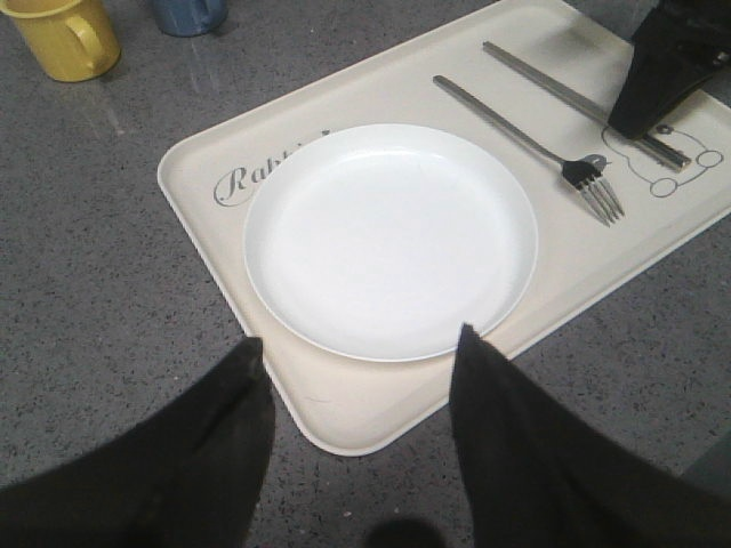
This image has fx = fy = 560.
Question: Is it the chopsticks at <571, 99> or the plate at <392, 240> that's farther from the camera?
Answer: the chopsticks

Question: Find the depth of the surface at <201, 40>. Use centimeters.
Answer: 51.1 centimeters

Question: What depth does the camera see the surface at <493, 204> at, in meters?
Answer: 0.376 meters

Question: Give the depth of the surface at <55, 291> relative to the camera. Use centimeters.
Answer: 36.0 centimeters

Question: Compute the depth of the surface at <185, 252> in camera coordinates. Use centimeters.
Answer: 37.2 centimeters

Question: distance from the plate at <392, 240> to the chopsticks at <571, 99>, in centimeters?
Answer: 19.2 centimeters

